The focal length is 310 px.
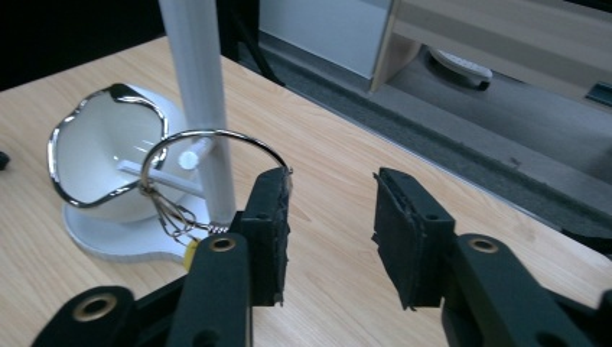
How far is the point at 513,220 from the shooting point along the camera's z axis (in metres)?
0.388

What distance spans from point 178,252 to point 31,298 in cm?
12.9

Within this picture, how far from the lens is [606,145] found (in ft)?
4.969

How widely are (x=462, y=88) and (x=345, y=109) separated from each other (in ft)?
2.274

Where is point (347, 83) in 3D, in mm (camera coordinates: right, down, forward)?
(219, -472, 1649)

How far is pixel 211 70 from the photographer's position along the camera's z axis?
0.135 meters

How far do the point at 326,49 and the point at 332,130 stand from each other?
50.75 inches

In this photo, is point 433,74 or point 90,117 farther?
point 433,74

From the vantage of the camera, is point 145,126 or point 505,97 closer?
point 145,126

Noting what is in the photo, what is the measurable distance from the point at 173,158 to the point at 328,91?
4.808 feet

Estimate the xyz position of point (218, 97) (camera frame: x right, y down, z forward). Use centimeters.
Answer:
(-4.1, -3.5, 14.7)

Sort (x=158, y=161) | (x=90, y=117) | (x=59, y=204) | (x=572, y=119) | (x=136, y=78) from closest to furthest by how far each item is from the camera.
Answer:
(x=158, y=161), (x=90, y=117), (x=59, y=204), (x=136, y=78), (x=572, y=119)

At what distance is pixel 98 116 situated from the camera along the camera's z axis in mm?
324

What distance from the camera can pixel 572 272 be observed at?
0.346m

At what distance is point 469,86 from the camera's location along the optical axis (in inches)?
69.01

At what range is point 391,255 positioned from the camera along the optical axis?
90 mm

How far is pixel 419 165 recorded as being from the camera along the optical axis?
1.442ft

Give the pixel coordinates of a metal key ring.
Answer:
[210, 142]
